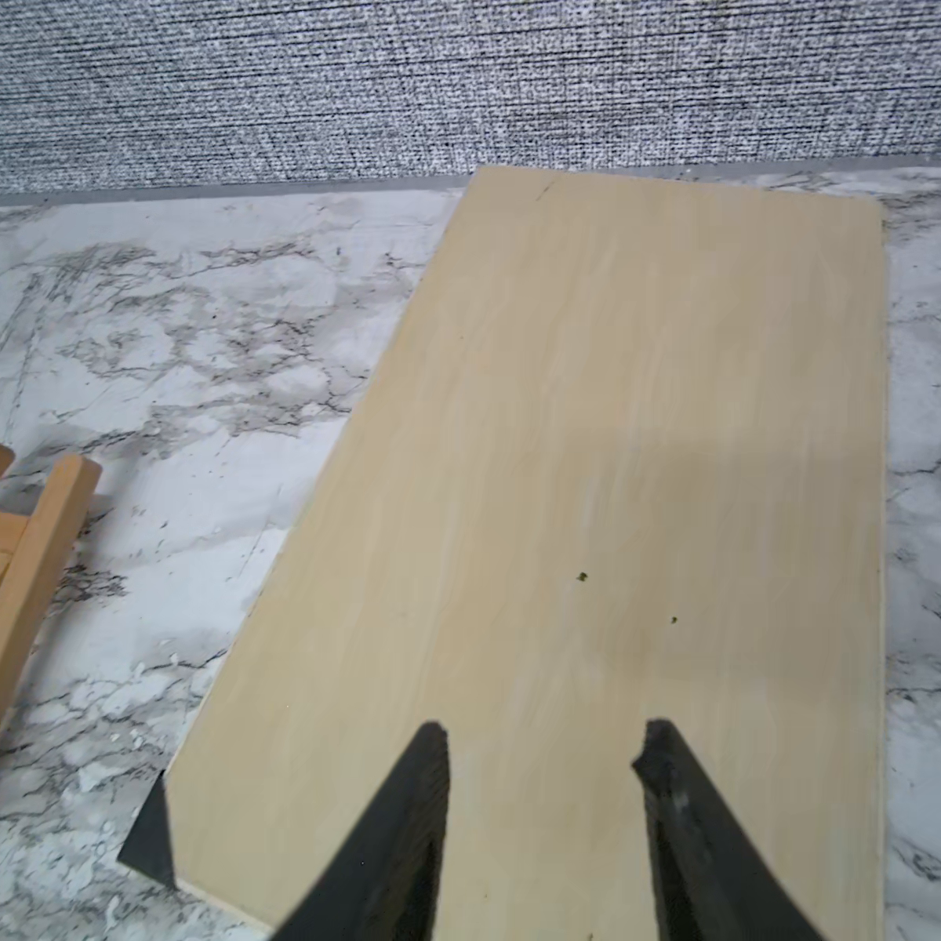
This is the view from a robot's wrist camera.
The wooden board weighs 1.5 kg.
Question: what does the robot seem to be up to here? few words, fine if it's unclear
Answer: Unclear, nothing being handled yet

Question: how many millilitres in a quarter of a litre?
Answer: 250 ml

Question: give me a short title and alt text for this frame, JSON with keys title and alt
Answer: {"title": "Wooden board on a marbled surface", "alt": "Wrist camera view of a pale wooden board on a white and grey marbled surface, with two dark gripper fingers at the bottom and part of a wooden frame at the left edge."}

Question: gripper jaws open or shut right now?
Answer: The gripper jaws are open.

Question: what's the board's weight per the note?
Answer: 1.5 kg

Question: How far would my fingertips travel in a straight line to get to the pale board located at (587, 448)? I need it in cm.
Answer: 21.6

